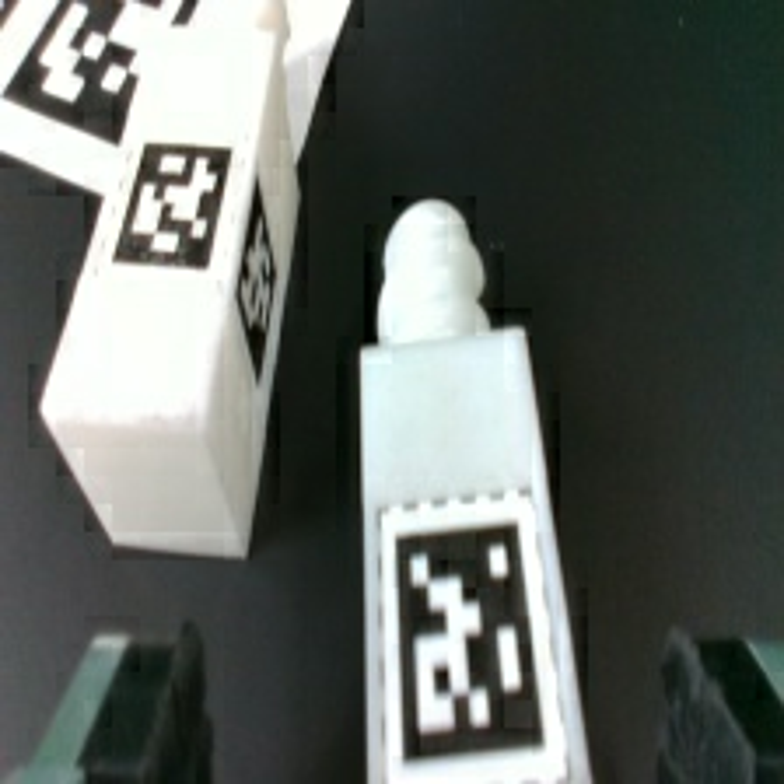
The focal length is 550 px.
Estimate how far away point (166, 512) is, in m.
0.110
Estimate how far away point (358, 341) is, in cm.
13.9
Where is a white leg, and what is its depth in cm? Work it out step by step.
Position in the image: (453, 526)
Edge pixels: (366, 496), (544, 492)
Size in the image = √((544 - 366)² + (496 - 492)²) = 178 px
Real size ≈ 2.8 cm
Depth = focal length × real size / size in the image = 550 × 2.8 / 178 = 8.7 cm
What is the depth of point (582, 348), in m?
0.137
